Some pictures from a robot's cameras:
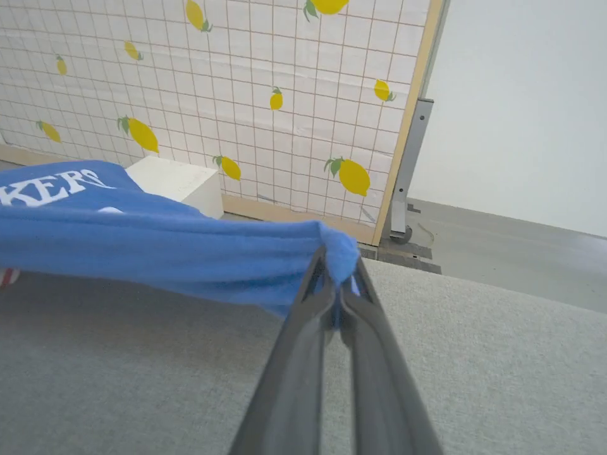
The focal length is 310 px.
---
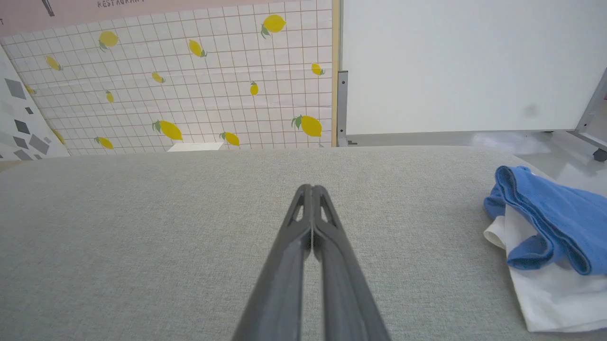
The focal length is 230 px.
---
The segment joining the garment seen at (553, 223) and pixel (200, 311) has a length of 30.5 cm.
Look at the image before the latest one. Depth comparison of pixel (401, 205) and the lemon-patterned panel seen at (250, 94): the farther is pixel (401, 205).
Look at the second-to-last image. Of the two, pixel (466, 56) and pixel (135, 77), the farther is pixel (135, 77).
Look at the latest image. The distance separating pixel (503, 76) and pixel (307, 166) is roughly 107.5 cm.
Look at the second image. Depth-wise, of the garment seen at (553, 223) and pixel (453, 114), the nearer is the garment seen at (553, 223).
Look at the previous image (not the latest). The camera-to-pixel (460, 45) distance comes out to 66.4 cm.
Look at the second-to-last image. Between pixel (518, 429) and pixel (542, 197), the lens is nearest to pixel (518, 429).
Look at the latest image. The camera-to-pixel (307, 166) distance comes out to 38.5 cm.
